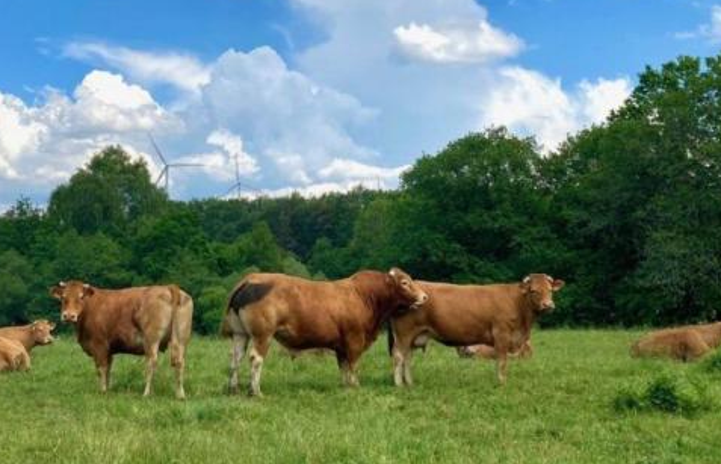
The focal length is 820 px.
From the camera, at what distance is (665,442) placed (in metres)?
9.25

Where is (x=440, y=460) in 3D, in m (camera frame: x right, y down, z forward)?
(0.80, 2.30, 8.33)

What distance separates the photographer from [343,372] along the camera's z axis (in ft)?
48.5

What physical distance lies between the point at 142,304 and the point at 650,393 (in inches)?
328

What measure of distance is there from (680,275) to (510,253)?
18.4 meters

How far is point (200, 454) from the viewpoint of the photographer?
27.1 ft

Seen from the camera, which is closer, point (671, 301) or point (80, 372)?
point (80, 372)

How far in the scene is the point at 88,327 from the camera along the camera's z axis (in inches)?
579

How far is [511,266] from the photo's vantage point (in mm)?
59941

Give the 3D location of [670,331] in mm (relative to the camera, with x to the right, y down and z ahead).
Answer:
(7672, 2476, 20792)

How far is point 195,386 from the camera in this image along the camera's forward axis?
48.5 feet

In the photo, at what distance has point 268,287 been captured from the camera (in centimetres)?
1413

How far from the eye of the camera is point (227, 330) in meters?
14.5

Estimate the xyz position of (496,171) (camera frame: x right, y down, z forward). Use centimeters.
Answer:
(1024, -456, 6256)

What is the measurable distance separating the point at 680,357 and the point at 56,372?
47.0 ft

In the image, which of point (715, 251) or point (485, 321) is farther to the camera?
point (715, 251)

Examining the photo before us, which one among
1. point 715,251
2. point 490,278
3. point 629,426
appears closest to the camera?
point 629,426

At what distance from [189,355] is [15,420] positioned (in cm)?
928

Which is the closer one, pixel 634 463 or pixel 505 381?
pixel 634 463

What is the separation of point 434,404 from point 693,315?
40.3 m

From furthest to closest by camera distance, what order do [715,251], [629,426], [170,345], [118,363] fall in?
[715,251] > [118,363] > [170,345] > [629,426]

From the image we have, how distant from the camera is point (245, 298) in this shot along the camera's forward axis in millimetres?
14024

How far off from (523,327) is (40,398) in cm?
894
